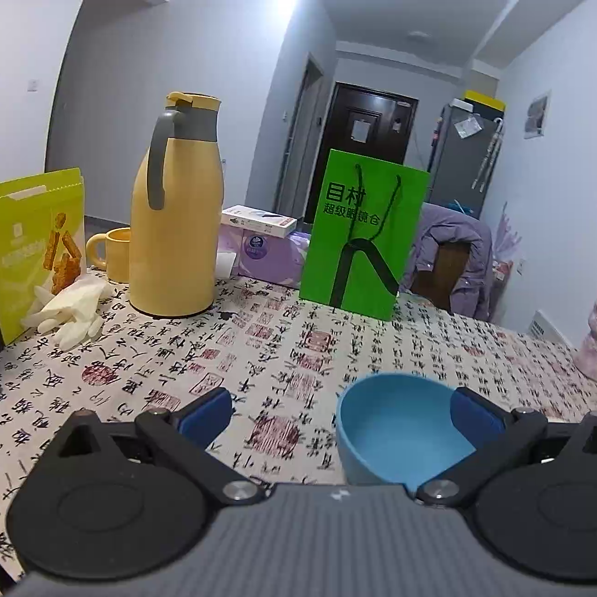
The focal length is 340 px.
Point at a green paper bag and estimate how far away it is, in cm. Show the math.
Position in the image: (370, 202)
Endpoints: (343, 308), (380, 160)
Apparent span = sqrt((380 - 343)^2 + (308 - 160)^2) = 153 px
True span: about 27.4 cm
Depth = focal length * true span / apparent span = 340 * 27.4 / 153 = 60.9 cm
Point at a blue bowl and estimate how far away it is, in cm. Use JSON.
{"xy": [395, 432], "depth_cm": 33.7}
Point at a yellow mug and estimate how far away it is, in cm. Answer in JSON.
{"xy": [115, 264], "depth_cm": 51.0}
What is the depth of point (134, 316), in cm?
44.0
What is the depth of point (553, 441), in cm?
7.9
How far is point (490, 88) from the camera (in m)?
3.04
